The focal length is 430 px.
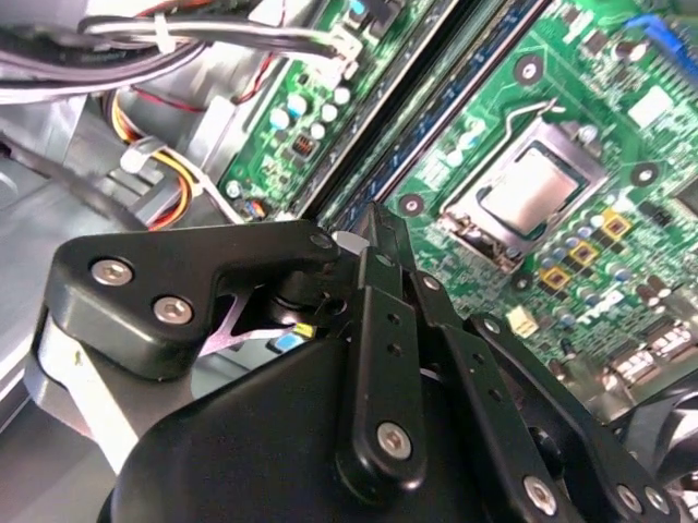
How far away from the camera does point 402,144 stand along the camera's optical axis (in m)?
0.184

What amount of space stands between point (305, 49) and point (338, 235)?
6.2 cm

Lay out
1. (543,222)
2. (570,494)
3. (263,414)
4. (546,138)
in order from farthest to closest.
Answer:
1. (543,222)
2. (546,138)
3. (570,494)
4. (263,414)

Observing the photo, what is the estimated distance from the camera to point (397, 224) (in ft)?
0.528

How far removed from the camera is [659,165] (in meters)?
0.192

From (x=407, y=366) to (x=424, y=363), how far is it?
0.083 feet

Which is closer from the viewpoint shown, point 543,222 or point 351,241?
point 351,241

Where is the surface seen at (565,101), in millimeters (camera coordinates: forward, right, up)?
(180, 91, 66)

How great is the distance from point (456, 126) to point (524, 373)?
118 mm

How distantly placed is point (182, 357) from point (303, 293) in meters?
0.043

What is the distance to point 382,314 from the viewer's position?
0.095 metres

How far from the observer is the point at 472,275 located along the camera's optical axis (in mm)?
227

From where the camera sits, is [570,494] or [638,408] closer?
[570,494]

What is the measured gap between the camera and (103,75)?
0.425 ft

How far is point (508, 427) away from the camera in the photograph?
7.9cm

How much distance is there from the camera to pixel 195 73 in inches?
7.76

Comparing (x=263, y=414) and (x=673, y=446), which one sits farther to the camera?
(x=673, y=446)

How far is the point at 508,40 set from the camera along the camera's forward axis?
15.3cm

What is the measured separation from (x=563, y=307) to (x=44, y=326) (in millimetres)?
232

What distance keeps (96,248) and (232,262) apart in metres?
0.026

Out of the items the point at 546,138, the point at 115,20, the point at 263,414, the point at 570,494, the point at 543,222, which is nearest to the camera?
the point at 263,414

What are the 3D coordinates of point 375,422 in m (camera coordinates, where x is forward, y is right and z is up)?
(0.066, 0.004, -0.025)

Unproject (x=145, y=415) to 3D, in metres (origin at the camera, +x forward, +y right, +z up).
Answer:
(0.068, -0.032, -0.025)
